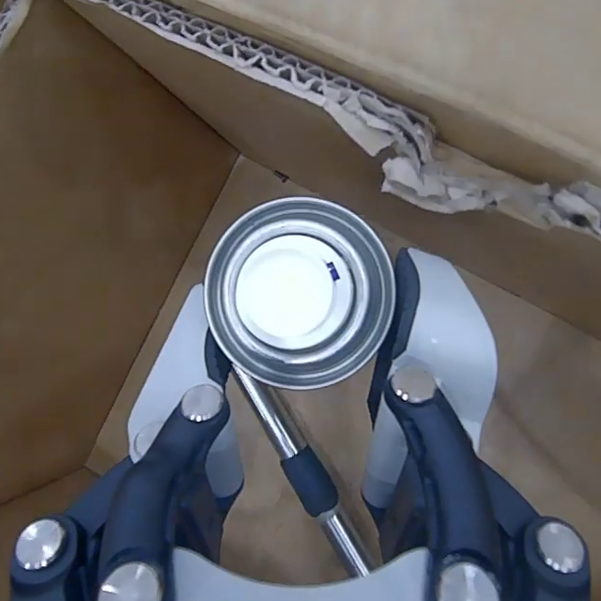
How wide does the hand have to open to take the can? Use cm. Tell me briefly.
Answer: Around 4.2 cm across.
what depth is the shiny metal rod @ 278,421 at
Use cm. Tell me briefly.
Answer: 23.7 cm, roughly.
